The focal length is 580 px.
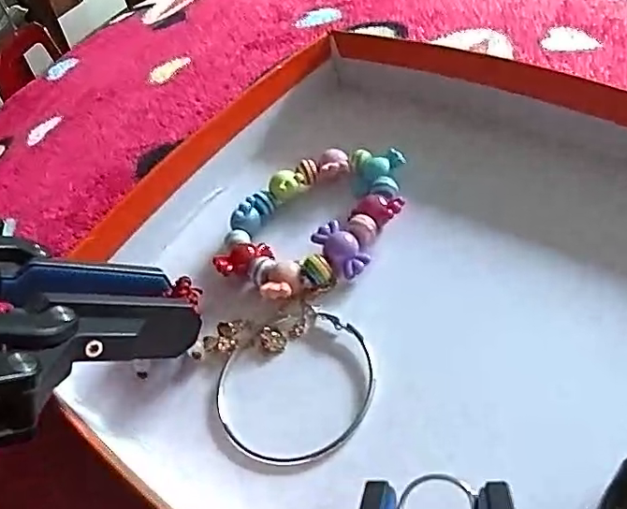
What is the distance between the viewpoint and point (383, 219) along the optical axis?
0.633 feet

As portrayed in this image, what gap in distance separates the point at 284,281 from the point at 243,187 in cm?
6.7

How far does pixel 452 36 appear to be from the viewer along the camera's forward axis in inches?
11.64

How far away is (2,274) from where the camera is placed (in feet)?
0.520

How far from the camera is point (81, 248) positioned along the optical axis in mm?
198

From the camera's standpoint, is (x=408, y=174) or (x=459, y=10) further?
(x=459, y=10)

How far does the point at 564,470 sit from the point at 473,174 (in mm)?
116

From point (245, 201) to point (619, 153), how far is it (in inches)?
5.42

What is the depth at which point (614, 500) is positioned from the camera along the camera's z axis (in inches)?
3.99

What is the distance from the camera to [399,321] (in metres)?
0.171

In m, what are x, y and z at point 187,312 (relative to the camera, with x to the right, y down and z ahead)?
(-0.039, 0.016, 0.173)

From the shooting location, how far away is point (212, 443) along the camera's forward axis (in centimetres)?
16.3

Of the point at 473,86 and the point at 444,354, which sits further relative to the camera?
the point at 473,86

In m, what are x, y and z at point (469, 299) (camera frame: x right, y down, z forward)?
(0.047, 0.013, 0.169)

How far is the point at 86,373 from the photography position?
19.8cm

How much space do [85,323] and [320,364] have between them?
0.070m

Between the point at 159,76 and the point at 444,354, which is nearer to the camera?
the point at 444,354

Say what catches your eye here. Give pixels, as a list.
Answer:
- silver bangle [295,401]
